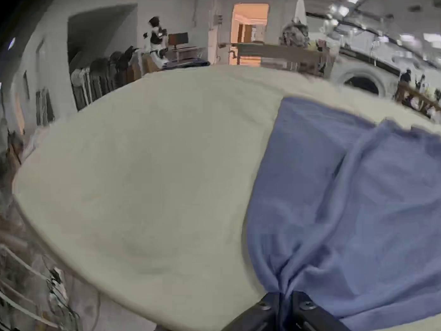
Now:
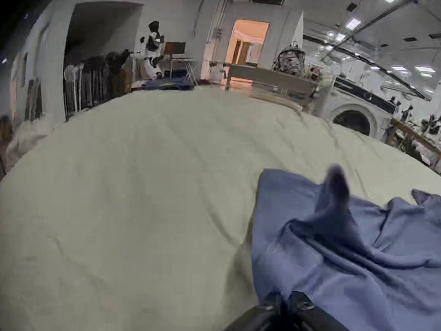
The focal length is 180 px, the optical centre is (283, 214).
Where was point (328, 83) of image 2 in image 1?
[334, 53]
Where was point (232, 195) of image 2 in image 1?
[255, 110]
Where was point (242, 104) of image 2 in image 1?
[255, 71]
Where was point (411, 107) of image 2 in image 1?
[423, 76]
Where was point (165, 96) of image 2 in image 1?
[187, 71]
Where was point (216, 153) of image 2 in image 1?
[240, 94]
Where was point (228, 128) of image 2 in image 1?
[246, 82]
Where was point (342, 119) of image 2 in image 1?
[350, 85]
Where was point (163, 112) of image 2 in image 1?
[190, 78]
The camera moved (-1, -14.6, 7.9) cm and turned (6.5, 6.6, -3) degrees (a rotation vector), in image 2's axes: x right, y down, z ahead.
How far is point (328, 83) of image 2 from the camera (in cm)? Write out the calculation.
In image 1: (334, 53)
Lens distortion: too large to triangulate
Depth: about 117.0 cm
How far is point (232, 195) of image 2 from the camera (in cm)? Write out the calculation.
In image 1: (255, 110)
Lens distortion: too large to triangulate
Depth: about 25.0 cm
